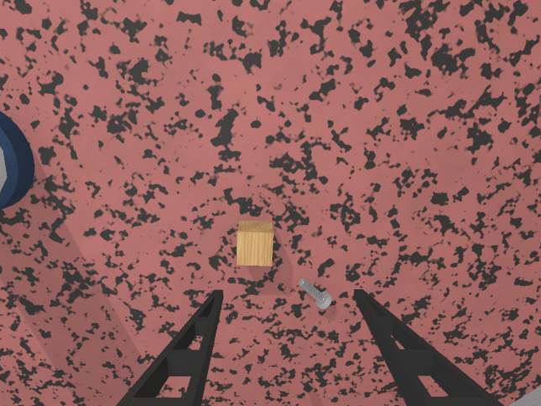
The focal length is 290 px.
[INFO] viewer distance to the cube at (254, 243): 22.8 centimetres
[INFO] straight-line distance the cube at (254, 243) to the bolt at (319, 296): 8.4 centimetres
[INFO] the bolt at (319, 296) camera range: 26.2 centimetres
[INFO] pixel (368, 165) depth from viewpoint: 24.5 centimetres
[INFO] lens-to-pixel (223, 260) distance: 26.2 centimetres
